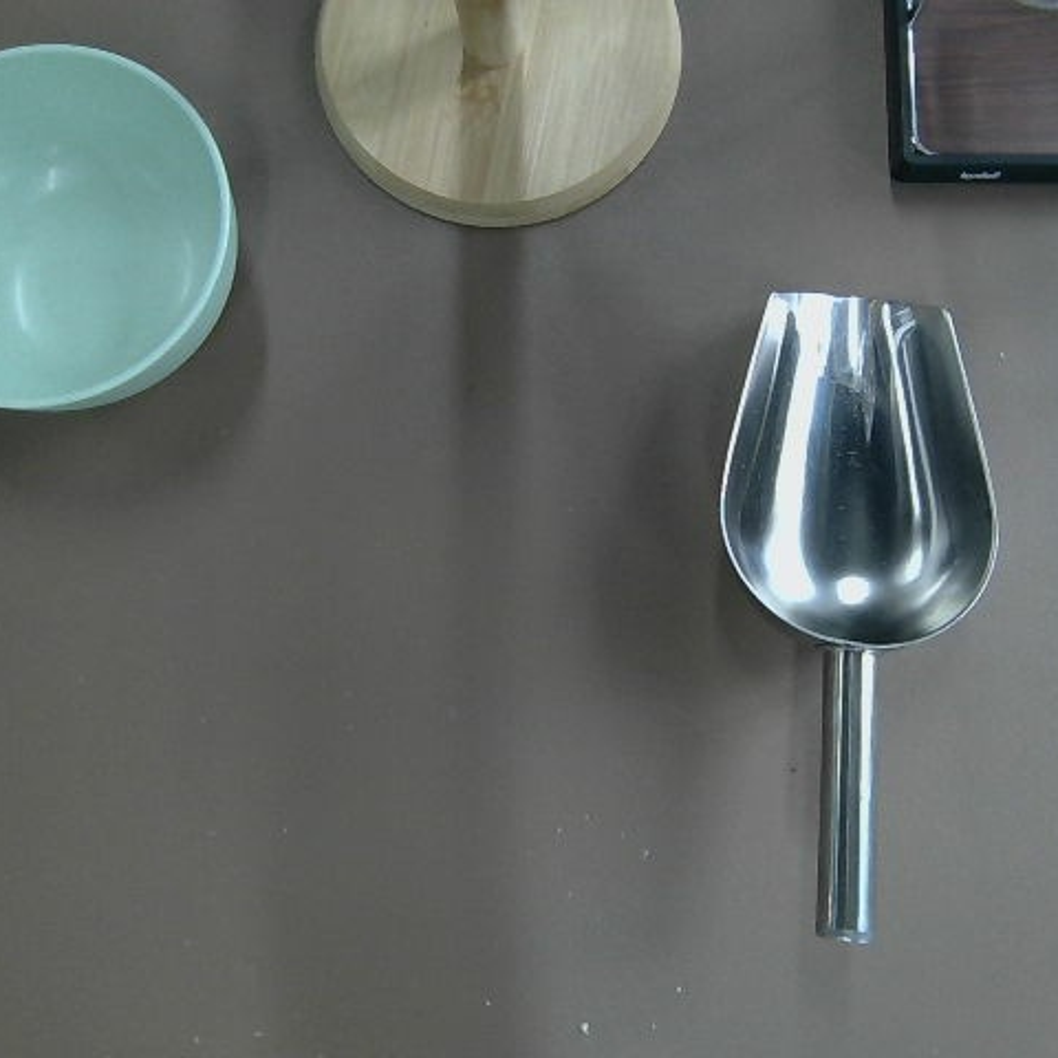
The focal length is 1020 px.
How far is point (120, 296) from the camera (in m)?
0.403
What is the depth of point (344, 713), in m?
0.389
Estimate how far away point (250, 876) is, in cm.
38.1
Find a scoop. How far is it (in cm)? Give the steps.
Pixel: (862, 497)
Edge pixels: (859, 298), (859, 942)
Size in pixels = 942 - 298 = 644 px
Real size: about 23.6 cm
Distance from the camera = focal length * real size / size in pixels = 1020 * 23.6 / 644 = 37.4 cm
